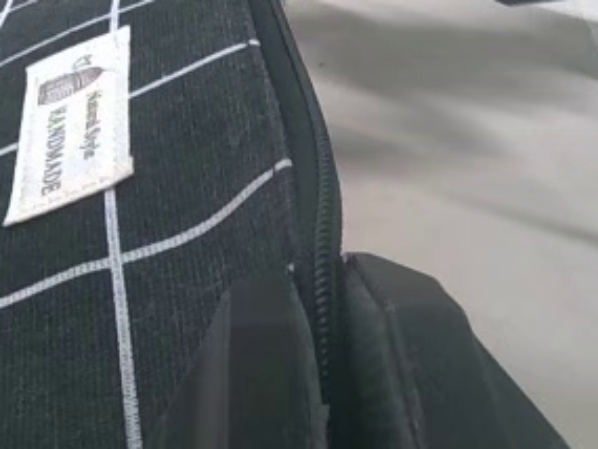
which one closer to camera, pixel <78, 380> or pixel <13, 114>? Tell me briefly.
Closer: pixel <78, 380>
Checking: how far is pixel <242, 97> from my camera right now? (Unit: cm) Tell me briefly.
Close to 14.2 cm.
Now find how far pixel <242, 97> is from pixel <78, 380>. (Unit: cm) Tell me briefly.
5.5 cm or so.
Pixel <280, 191> or pixel <76, 198>, farther from camera? Tell me briefly.
Looks like pixel <76, 198>.
how about pixel <370, 198>, is it farther than 50 cm from the camera
No
What distance separates pixel <17, 215> from the camera? (Unit: cm) Tell me briefly.
I'd estimate 15.4 cm.
distance pixel <370, 198> and pixel <280, 191>
(Unit: cm) Tell me briefly.
Around 14.6 cm.
